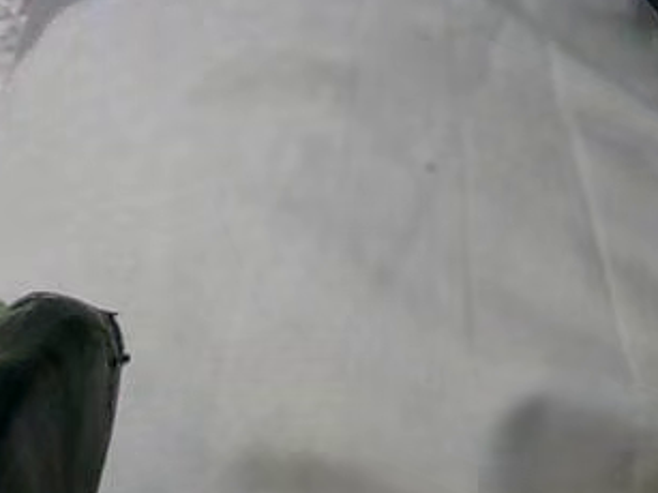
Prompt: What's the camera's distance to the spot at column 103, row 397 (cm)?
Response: That's 9.6cm.

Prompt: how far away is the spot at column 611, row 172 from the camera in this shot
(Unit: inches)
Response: I'd estimate 9.9in.

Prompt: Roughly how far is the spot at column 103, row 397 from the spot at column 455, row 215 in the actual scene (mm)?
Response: Close to 157mm.

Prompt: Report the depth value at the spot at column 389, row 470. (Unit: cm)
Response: Its depth is about 19.9cm.

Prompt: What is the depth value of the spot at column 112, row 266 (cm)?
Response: 25.3cm or so.

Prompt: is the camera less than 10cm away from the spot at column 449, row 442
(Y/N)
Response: N

